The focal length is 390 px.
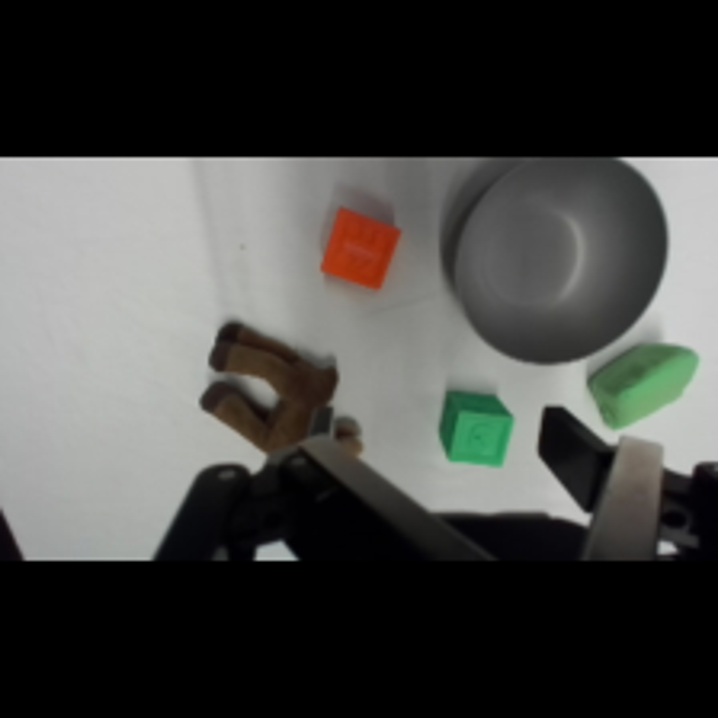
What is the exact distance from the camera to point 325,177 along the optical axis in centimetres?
36.0

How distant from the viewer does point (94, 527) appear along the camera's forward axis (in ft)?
1.576

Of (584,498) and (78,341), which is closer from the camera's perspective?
(584,498)

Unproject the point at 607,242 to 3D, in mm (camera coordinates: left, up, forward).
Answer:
(-230, 114, 361)

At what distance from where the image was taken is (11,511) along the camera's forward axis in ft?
1.552

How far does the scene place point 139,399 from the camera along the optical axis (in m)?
0.428

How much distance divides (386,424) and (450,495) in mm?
123

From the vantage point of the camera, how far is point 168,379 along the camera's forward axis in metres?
0.421

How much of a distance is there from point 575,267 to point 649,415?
197mm

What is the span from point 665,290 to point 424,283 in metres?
0.244

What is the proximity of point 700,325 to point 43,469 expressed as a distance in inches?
29.40

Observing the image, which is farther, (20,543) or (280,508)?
(20,543)

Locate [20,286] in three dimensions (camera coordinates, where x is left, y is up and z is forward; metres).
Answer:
(0.342, 0.078, 0.390)

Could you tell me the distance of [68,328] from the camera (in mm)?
403

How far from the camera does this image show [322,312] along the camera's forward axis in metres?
0.399

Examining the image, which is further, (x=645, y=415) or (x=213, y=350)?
(x=645, y=415)

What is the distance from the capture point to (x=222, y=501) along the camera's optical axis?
0.298ft

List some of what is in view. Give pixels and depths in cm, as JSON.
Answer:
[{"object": "brown toy", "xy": [270, 383], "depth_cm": 36.9}, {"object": "red cube", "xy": [360, 245], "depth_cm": 33.2}, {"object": "light green block", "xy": [645, 383], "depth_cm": 35.9}, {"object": "green cube", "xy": [475, 427], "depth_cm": 38.3}, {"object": "grey bowl", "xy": [552, 258], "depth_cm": 37.8}]
